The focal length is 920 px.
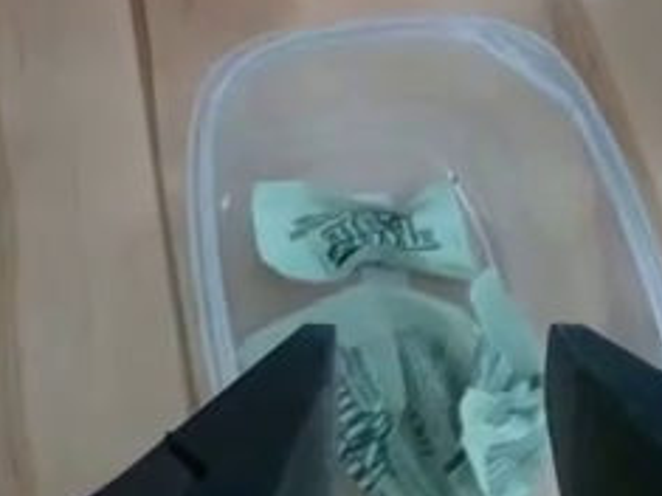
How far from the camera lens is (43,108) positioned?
21.6 cm

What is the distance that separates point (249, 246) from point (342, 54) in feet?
0.196

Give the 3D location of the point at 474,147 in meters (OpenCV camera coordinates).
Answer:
(0.039, -0.027, 0.247)

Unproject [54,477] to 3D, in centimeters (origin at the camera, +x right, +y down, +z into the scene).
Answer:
(-5.7, 4.8, 19.6)

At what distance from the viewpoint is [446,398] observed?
204 mm

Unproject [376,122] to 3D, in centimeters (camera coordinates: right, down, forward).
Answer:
(1.2, -3.3, 24.0)

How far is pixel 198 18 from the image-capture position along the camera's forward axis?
0.233 m

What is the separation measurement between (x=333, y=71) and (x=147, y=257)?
0.070 meters

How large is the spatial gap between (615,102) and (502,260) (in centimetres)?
6.4

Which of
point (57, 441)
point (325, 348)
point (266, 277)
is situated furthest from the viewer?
point (266, 277)

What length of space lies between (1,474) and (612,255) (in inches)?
6.39

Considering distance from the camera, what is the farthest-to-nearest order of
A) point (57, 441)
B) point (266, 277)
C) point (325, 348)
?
point (266, 277) > point (57, 441) > point (325, 348)

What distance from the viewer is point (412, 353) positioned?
20.5 centimetres

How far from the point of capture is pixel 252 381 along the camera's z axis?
0.090 m

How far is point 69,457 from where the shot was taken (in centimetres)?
19.8

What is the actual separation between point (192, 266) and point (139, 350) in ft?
0.075

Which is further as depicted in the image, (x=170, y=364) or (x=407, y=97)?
(x=407, y=97)

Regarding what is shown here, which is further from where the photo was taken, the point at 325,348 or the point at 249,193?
the point at 249,193

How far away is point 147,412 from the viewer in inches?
8.06

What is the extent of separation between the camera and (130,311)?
210 millimetres

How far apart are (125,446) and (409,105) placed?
112mm

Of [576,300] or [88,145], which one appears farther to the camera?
[576,300]

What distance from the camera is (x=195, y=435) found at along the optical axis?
78mm
